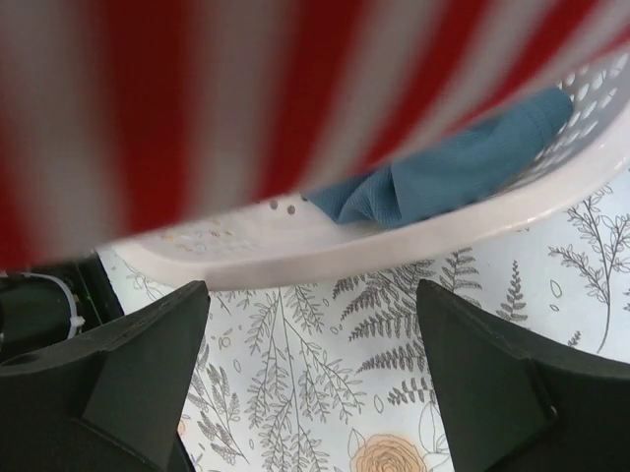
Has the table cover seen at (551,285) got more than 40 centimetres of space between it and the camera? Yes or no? no
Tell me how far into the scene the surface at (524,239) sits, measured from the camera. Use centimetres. 19.5 centimetres
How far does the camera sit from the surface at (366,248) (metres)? 0.133 metres
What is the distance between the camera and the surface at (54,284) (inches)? 10.8 inches
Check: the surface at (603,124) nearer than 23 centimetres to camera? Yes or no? yes
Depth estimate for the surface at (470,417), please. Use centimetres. 9.7 centimetres
